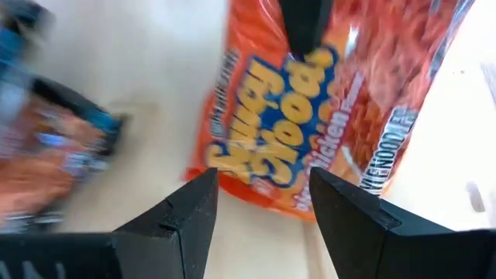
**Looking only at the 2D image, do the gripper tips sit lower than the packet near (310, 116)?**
yes

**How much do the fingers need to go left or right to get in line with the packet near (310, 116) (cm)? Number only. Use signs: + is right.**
2.1

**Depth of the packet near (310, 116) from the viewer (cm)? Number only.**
12.3

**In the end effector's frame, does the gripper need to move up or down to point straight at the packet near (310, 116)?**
up

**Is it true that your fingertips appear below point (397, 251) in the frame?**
no

